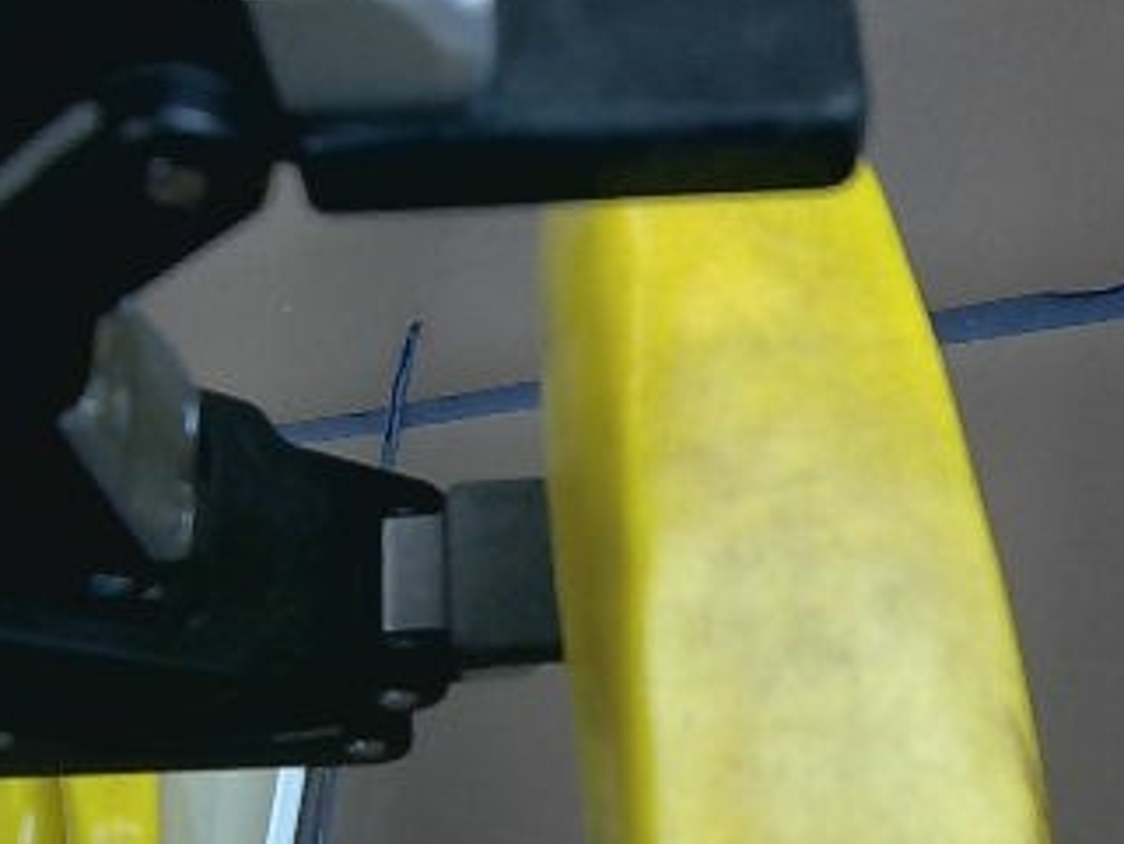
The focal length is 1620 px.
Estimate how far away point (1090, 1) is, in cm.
40.6
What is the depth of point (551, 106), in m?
0.107
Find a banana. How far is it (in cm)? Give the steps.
Pixel: (807, 730)
Edge pixels: (588, 815), (1037, 764)
Apparent span = √((1037 - 588)² + (815 - 764)²) = 452 px
True span ≈ 3.3 cm
Distance from the camera = focal length · true span / apparent span = 1620 · 3.3 / 452 = 11.8 cm
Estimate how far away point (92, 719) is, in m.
0.209
